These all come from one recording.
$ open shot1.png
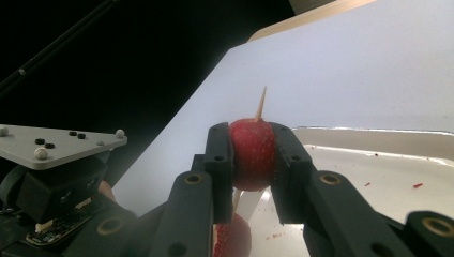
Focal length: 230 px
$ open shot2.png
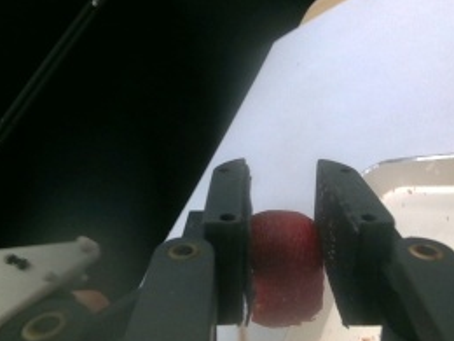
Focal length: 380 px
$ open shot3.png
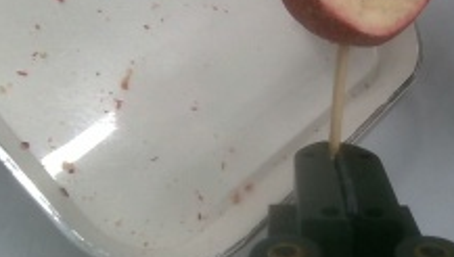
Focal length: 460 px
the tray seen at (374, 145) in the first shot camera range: 169 millimeters
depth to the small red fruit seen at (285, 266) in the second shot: 94 millimeters
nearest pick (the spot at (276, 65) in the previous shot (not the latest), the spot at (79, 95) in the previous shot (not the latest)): the spot at (276, 65) in the previous shot (not the latest)
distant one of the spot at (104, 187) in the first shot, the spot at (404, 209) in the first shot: the spot at (104, 187) in the first shot
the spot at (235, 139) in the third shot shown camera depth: 142 millimeters
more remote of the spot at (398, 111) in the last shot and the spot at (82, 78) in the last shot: the spot at (398, 111) in the last shot
